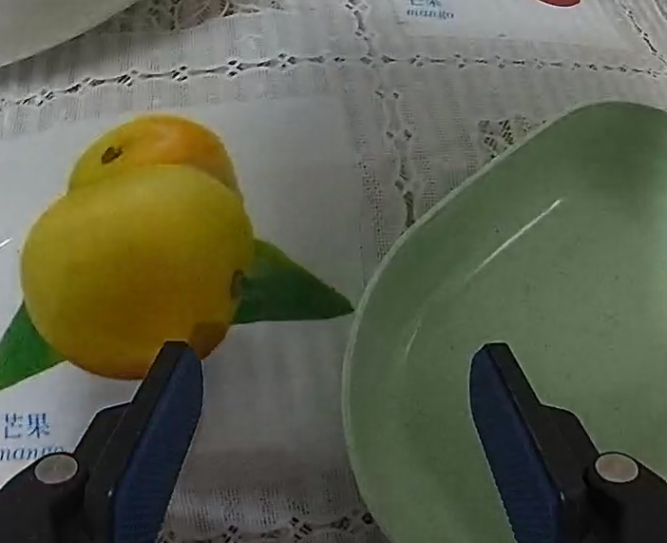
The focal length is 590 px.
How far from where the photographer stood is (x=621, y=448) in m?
0.138

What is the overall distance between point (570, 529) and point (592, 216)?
10.4 centimetres

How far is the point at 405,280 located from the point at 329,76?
0.221 feet

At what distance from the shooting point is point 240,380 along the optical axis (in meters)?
0.129

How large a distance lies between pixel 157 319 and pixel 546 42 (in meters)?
0.156

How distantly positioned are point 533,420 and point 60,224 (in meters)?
0.109

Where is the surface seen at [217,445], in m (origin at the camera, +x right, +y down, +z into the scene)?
(-0.025, 0.039, 0.124)

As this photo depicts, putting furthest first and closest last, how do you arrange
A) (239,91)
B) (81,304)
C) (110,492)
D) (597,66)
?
(597,66) > (239,91) > (81,304) > (110,492)

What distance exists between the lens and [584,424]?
0.455 ft

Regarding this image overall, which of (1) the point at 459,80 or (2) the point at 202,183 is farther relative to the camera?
(1) the point at 459,80

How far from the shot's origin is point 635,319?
0.149 meters

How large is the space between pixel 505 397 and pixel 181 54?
12.3 cm

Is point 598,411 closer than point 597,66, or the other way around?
point 598,411

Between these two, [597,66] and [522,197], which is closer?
[522,197]

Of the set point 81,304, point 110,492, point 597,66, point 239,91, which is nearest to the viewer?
point 110,492

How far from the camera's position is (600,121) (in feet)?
0.462

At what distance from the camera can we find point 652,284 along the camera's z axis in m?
0.151

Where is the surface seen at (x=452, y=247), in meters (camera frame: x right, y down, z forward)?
(0.028, -0.005, 0.135)

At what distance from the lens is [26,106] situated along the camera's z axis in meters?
0.140

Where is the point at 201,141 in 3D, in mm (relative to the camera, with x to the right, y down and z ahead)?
(-33, -32, 140)

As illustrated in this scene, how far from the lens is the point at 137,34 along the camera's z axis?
0.153 metres

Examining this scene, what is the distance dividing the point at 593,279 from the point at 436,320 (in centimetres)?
4.9

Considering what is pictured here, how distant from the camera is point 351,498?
0.126m
